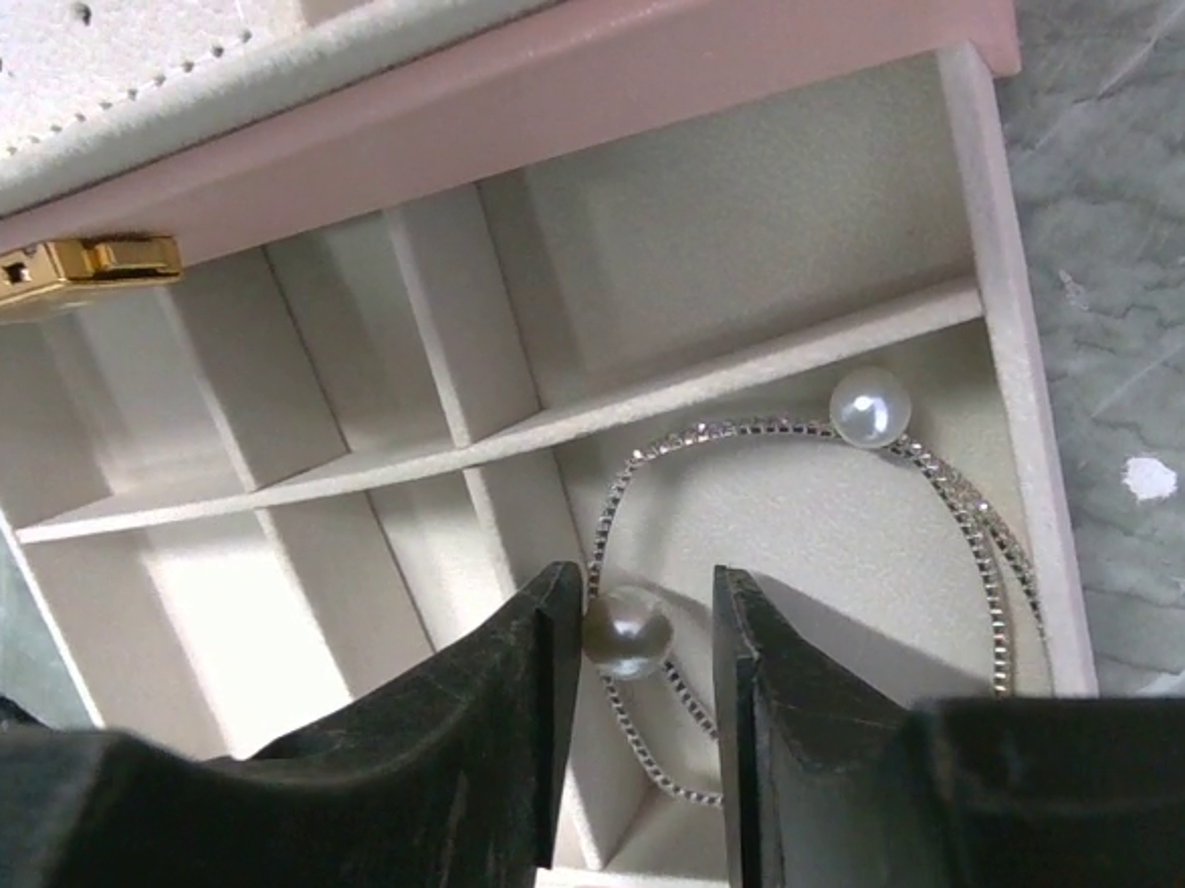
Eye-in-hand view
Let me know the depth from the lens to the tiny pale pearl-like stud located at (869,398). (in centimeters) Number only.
12.8
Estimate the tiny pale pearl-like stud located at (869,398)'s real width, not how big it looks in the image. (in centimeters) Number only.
1.2
